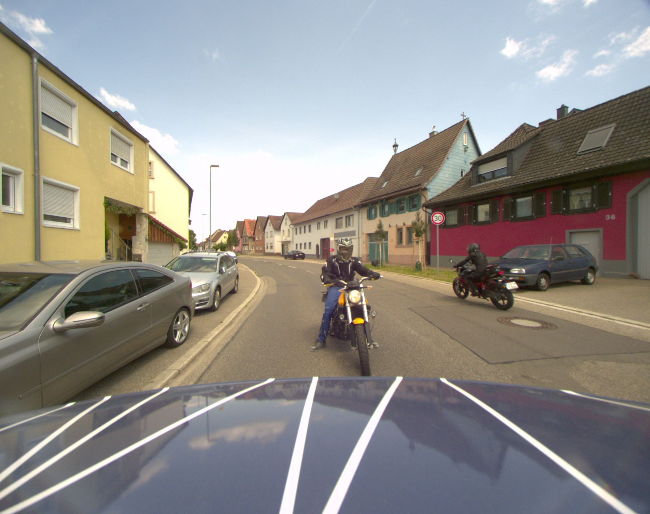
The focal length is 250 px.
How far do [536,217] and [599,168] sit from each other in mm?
2919

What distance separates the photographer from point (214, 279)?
6472 millimetres

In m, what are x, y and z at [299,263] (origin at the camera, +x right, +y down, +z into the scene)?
(-2.98, 0.71, 28.38)

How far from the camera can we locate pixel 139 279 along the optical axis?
133 inches

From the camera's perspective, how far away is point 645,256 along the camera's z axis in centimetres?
973

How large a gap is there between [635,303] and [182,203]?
25762 millimetres

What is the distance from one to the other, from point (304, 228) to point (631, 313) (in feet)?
123

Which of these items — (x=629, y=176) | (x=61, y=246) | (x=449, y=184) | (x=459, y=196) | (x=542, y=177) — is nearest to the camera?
(x=61, y=246)

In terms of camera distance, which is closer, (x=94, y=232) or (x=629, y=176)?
(x=94, y=232)

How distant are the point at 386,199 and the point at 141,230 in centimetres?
1783

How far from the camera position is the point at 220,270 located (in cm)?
727

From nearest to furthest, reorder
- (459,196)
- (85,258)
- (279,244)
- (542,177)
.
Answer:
(85,258) < (542,177) < (459,196) < (279,244)

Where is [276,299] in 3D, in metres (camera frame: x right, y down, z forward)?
(-1.67, 1.46, 8.47)

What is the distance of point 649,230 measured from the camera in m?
9.62

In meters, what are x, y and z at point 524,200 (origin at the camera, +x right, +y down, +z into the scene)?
(10.19, -2.89, 13.08)

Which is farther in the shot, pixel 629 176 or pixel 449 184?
pixel 449 184

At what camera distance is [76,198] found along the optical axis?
7769 mm

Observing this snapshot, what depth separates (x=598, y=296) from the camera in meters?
7.52

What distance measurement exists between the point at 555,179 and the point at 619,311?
780 centimetres

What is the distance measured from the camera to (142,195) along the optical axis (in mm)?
11440

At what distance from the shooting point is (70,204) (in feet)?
25.2

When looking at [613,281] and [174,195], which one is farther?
[174,195]

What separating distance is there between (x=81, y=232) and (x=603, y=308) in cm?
1500
